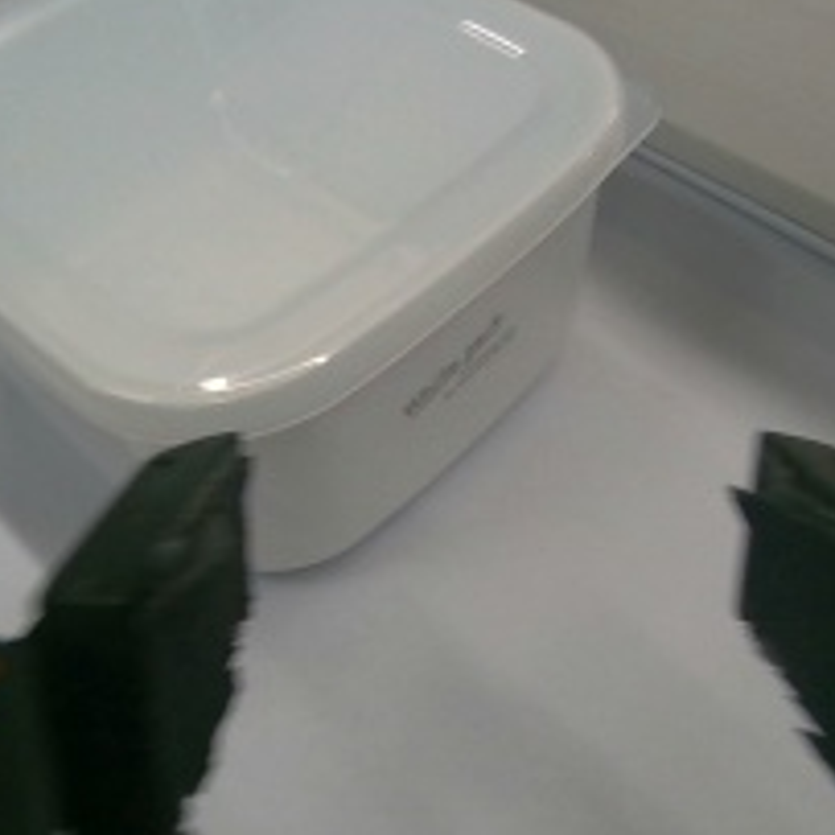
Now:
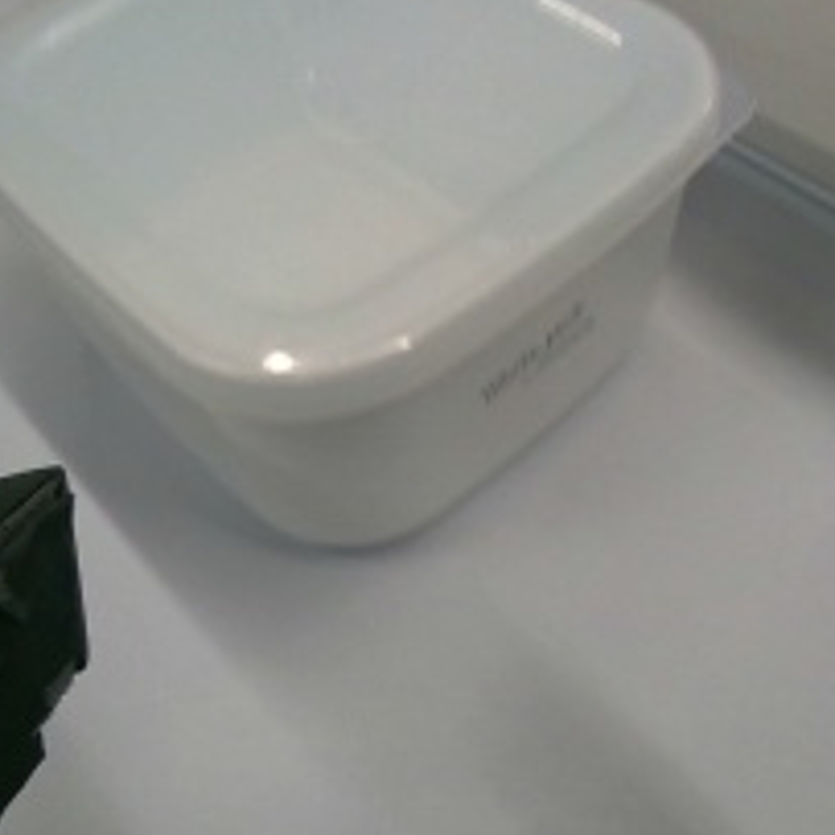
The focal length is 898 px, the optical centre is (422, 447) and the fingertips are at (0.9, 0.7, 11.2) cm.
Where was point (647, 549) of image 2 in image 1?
[578, 558]
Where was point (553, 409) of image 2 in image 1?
[480, 420]
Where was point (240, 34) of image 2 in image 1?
[151, 57]
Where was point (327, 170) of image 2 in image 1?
[247, 188]
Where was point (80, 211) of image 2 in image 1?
out of view
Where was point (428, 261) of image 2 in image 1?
[342, 277]
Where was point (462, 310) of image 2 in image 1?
[378, 325]
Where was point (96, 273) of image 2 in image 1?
out of view
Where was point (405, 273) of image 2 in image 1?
[319, 289]
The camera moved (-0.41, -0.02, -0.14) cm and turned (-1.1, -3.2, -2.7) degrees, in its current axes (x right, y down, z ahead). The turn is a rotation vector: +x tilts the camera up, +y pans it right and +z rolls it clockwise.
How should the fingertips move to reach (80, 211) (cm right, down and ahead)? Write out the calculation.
Same point in image 1: out of view, so can't triangulate
Depth ≈ 14.5 cm
Right of the camera = (x - centre x) · depth / focal length = (80 - 422) · 14.5 / 898 = -5.5 cm
Down from the camera = (y - centre y) · depth / focal length = (211 - 447) · 14.5 / 898 = -3.8 cm
From the fingertips = (right, down, depth) - fingertips = (-5.5, -3.8, 14.5) - (0.9, 0.7, 11.2) = (-6.4, -4.5, 3.3) cm
Is that point where the fingertips would close? no
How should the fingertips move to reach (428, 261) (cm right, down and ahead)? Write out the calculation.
Same point in image 1: (342, 277)
Lens distortion: small
Without the rotation = (342, 277) rotated by (1.1, 3.2, 2.7) degrees = (401, 257)
Disparity in x = 401 - 428 = -27 px
Pixels from centre = 401 - 422 = -21 px
Depth = (focal length · move right - pixels from centre · move ahead) / disparity = (898 · (-0.41) - (-21) · (-0.14)) / (-27) = (-368.18 - 2.94) / (-27) = -371.12 / (-27) = 13.7 cm
Right of the camera = (x - centre x) · depth / focal length = (428 - 422) · 13.7 / 898 = 0.1 cm
Down from the camera = (y - centre y) · depth / focal length = (261 - 447) · 13.7 / 898 = -2.8 cm
From the fingertips = (right, down, depth) - fingertips = (0.1, -2.8, 13.7) - (0.9, 0.7, 11.2) = (-0.8, -3.5, 2.5) cm
Is that point where the fingertips would close? no
